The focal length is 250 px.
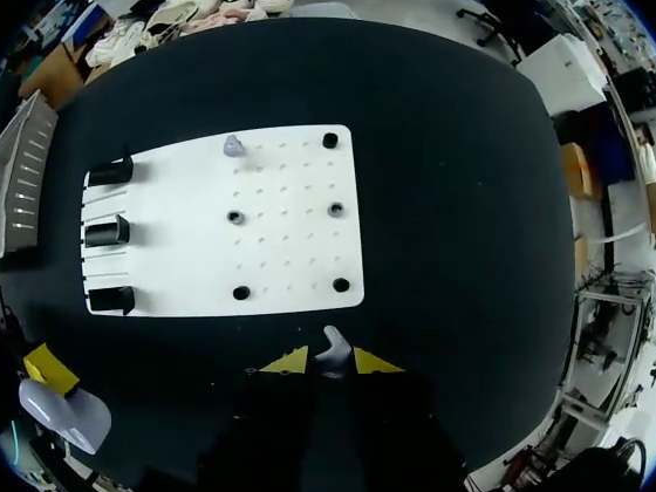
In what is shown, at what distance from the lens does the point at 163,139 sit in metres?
0.191

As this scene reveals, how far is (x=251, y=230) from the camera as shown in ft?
0.632

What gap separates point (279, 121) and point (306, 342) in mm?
201

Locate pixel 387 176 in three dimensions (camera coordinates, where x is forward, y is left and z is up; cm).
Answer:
(21.4, -5.3, 6.4)

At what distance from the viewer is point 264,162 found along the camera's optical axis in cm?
19.5

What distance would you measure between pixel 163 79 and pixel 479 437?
63.3 cm

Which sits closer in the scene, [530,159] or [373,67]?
[373,67]

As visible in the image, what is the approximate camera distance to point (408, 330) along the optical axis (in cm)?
21.4

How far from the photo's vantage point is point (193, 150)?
0.187 m

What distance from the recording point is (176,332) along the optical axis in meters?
0.190

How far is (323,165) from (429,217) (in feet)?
0.354

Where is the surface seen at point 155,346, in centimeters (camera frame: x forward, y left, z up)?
(18.7, 17.2, -9.7)

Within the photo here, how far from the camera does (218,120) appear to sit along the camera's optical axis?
0.198 metres

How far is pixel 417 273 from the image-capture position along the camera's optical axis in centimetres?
21.6

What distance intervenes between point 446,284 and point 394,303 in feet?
0.192

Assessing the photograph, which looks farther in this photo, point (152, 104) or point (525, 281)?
point (525, 281)

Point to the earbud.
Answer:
[335, 341]

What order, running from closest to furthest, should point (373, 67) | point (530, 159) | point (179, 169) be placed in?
1. point (179, 169)
2. point (373, 67)
3. point (530, 159)
